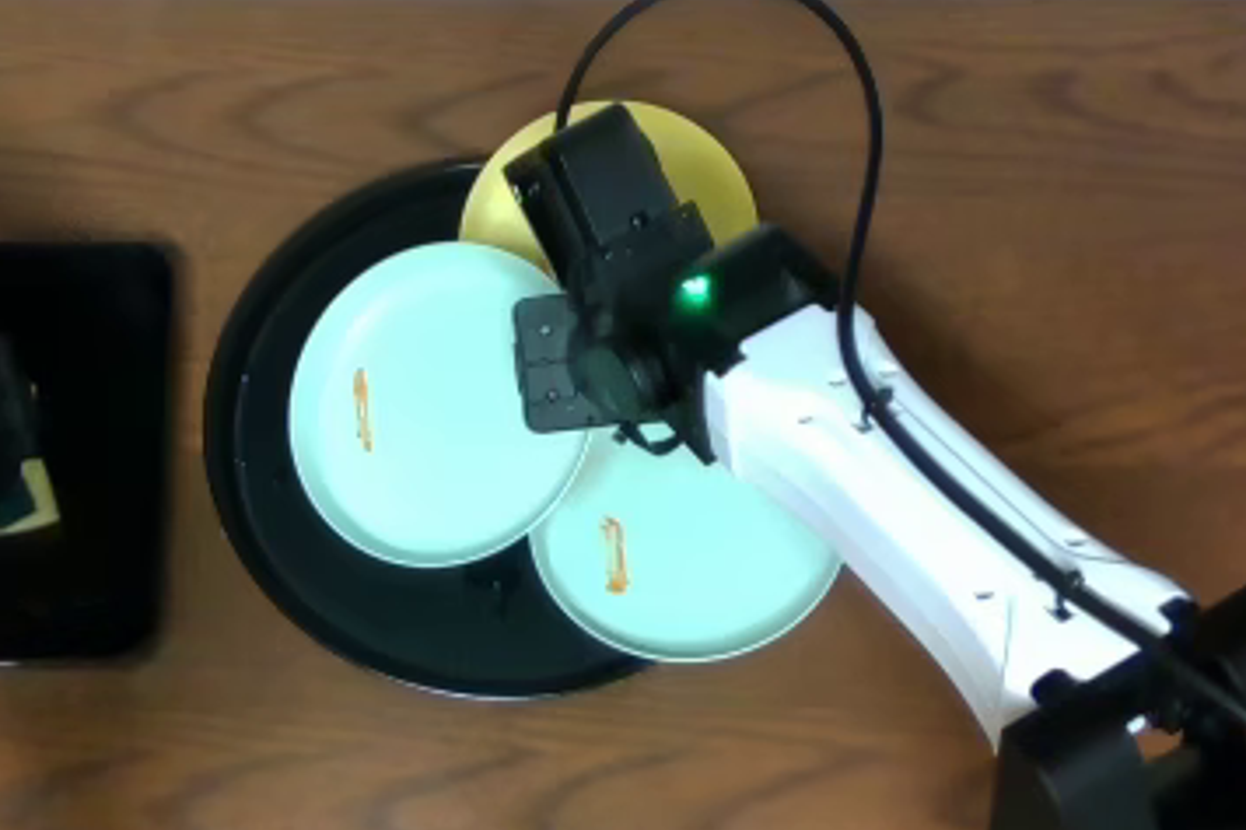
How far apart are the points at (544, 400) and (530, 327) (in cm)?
3.6
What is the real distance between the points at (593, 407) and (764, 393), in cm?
21.8
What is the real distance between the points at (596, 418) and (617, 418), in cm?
1.0
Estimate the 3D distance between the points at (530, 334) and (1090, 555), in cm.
33.6
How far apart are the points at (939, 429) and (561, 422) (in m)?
0.263
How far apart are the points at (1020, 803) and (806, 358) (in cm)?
17.6
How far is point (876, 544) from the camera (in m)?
0.538
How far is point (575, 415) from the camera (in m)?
0.778
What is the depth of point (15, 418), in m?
0.793
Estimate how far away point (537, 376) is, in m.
0.775
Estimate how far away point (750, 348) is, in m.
0.578
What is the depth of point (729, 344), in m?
0.581
